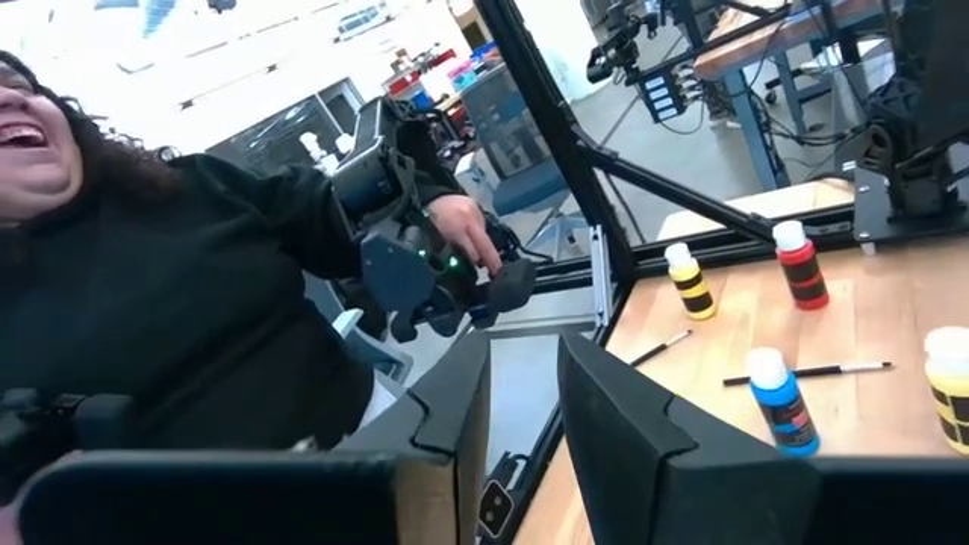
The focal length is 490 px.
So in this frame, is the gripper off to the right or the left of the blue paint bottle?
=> Left.
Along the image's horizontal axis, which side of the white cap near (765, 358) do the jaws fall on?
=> Left.
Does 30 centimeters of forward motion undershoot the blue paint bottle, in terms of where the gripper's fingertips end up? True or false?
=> False.
